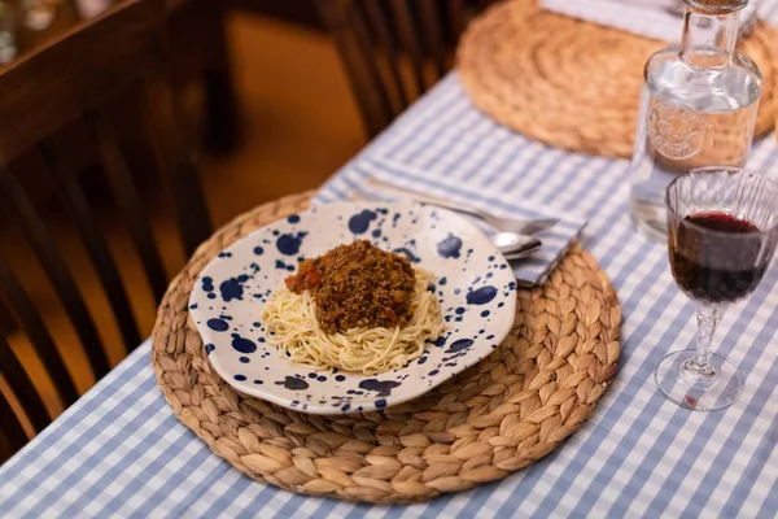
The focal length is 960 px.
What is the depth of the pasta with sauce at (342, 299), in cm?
98.5
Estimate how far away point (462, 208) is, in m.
1.154
